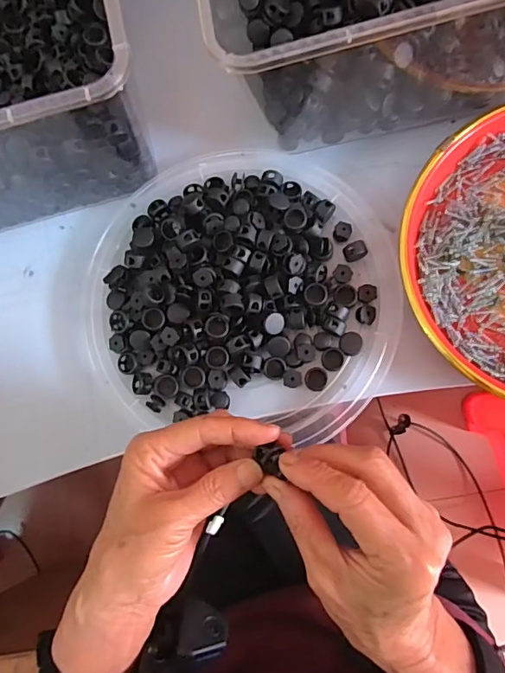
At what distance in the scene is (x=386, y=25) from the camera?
0.785 feet

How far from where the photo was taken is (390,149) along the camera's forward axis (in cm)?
38.7

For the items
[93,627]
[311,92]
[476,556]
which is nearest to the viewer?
[93,627]

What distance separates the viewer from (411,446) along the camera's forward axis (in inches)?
39.11

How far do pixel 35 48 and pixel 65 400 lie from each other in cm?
27.4

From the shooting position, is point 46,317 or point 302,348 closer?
point 302,348

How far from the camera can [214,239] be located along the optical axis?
36.6cm

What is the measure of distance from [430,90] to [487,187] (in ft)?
0.268

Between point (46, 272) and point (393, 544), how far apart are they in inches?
13.08

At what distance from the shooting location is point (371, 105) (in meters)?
0.327

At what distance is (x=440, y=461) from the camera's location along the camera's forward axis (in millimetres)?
981

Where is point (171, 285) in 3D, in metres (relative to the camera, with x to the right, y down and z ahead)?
(-0.060, -0.037, 0.357)

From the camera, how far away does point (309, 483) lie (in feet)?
0.769

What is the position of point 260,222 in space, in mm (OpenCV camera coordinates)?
(6, -86, 363)

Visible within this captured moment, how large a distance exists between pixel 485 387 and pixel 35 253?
1.188 ft

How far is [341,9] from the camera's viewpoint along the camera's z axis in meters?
0.329

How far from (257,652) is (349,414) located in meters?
0.193

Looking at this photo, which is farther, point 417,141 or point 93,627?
point 417,141

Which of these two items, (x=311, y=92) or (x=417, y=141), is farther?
(x=417, y=141)

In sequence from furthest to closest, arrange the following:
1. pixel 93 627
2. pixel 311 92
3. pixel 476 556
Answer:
pixel 476 556, pixel 311 92, pixel 93 627

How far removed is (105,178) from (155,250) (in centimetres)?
6.7

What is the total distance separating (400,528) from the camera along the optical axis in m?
0.221

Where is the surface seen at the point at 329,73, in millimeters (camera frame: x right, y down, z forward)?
(52, -180, 330)
